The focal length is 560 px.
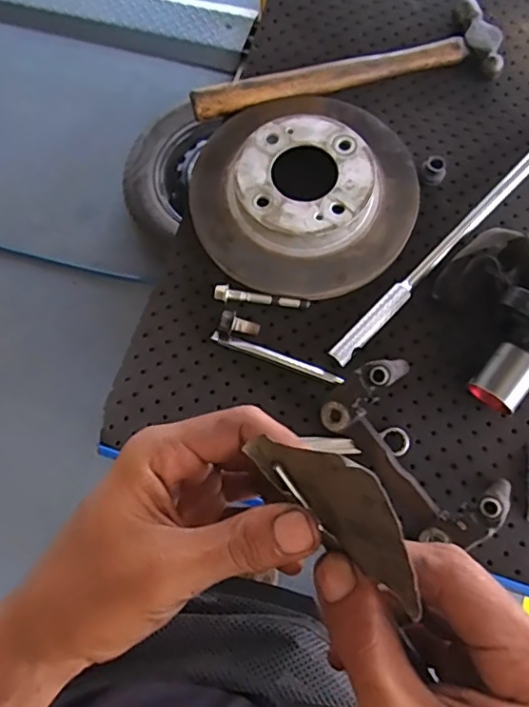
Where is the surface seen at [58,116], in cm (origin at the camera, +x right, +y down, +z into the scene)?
(-68.0, -78.0, 184.4)

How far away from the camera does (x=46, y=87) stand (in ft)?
6.155

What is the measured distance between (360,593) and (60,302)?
1609mm

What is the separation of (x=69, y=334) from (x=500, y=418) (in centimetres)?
149.0

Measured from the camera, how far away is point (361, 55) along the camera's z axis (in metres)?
0.639

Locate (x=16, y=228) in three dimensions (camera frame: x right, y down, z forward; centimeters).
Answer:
(-83.6, -42.2, 188.5)

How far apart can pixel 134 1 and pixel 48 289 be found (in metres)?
1.156

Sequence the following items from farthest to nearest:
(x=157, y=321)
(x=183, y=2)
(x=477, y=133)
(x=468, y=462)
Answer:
(x=183, y=2)
(x=477, y=133)
(x=157, y=321)
(x=468, y=462)

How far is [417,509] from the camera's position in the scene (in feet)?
1.516

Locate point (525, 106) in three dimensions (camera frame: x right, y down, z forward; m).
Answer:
(0.283, -0.267, 0.605)

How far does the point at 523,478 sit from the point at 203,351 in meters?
0.305

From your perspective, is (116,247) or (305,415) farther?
(116,247)

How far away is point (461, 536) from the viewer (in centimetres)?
43.9

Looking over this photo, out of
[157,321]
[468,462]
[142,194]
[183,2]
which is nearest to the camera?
[468,462]

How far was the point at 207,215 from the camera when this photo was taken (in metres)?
0.564

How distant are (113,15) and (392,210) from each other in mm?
1936

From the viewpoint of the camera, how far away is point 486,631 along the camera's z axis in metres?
0.192

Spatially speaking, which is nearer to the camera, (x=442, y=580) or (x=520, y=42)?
(x=442, y=580)

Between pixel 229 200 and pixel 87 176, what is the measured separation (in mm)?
1361

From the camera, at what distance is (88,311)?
169.4cm

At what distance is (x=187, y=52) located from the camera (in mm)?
2037

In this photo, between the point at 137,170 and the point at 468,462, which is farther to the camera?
the point at 137,170

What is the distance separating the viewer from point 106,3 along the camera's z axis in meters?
2.045
